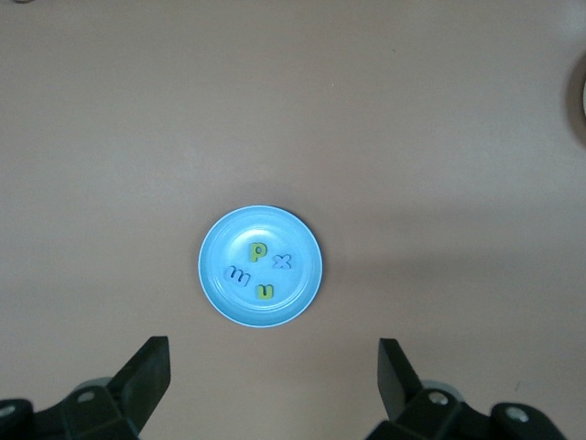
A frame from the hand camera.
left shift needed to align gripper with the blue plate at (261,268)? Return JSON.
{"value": true}

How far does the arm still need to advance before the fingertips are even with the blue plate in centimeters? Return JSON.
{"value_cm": 42.3}

